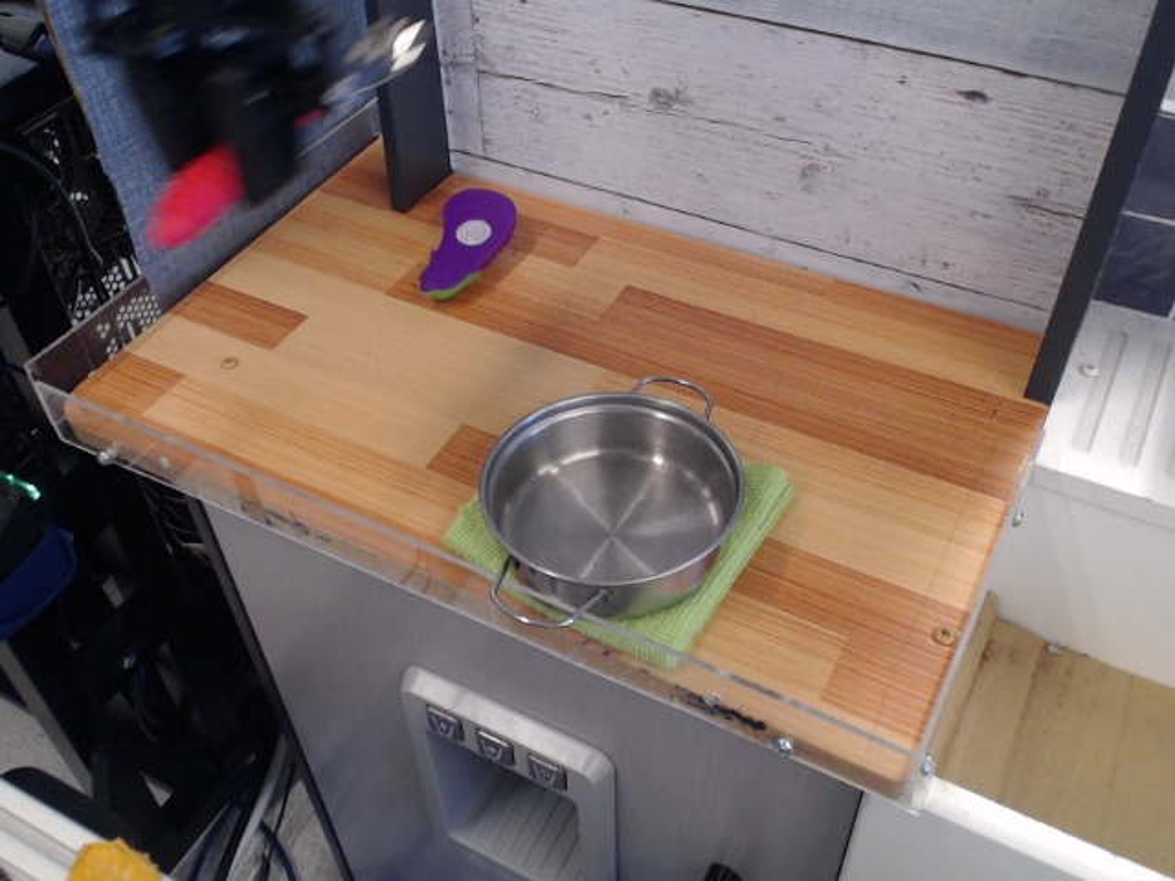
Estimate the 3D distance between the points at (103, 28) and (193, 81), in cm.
3.8
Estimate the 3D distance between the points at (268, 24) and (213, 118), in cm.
6.9
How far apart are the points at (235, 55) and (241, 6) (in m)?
0.020
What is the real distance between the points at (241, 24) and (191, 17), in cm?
1.6
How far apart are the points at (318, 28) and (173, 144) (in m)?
0.079
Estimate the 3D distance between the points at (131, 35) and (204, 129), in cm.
4.0
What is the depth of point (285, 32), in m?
0.327
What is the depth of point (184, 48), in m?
0.358
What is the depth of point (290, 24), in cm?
33.1
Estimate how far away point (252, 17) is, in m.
0.334
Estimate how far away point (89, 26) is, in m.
0.368
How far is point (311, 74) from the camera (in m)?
0.340
